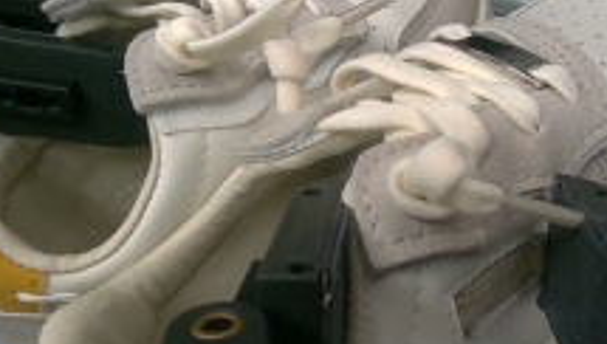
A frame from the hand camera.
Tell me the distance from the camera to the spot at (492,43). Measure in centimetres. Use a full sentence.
The distance between the camera and the spot at (492,43) comes out to 12.0 centimetres.
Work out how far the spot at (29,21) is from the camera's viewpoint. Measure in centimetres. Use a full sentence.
The picture puts the spot at (29,21) at a depth of 18.8 centimetres.
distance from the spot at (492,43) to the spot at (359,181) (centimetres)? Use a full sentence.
Taking depth into account, the spot at (492,43) and the spot at (359,181) are 4.9 centimetres apart.
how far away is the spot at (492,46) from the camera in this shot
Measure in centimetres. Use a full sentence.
Relative to the camera, the spot at (492,46) sits at a depth of 11.9 centimetres.
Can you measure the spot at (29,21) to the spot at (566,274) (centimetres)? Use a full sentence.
The estimated distance from the spot at (566,274) to the spot at (29,21) is 16.5 centimetres.
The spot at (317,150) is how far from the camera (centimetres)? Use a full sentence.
The estimated depth of the spot at (317,150) from the camera is 11.2 centimetres.
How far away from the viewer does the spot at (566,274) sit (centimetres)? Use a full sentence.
The picture puts the spot at (566,274) at a depth of 8.4 centimetres.
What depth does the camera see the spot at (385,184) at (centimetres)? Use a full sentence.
From the viewpoint of this photo, the spot at (385,184) is 8.8 centimetres away.
